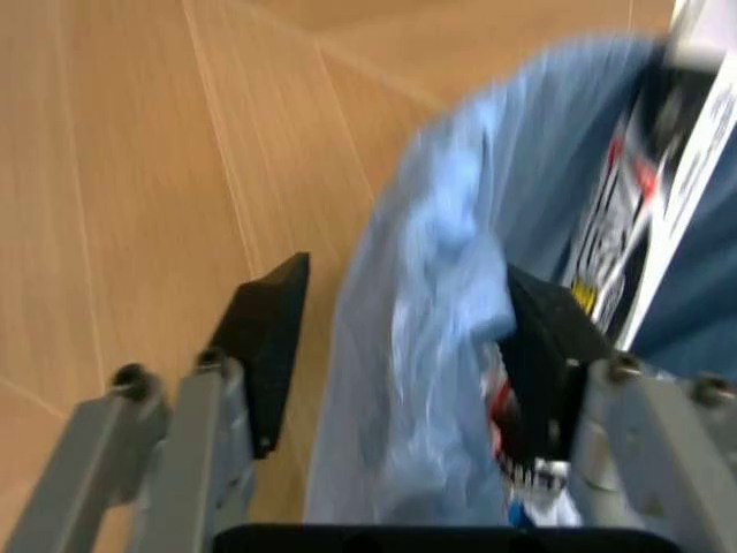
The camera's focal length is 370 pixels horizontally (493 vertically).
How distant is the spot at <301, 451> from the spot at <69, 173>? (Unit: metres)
0.344 metres

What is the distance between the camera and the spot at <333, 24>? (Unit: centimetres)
52.6 centimetres

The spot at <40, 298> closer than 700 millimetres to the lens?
Yes

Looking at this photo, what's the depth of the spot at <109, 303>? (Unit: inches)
14.5 inches

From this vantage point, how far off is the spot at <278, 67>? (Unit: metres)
0.489 metres

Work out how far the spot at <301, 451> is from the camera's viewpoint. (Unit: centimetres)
34.5 centimetres

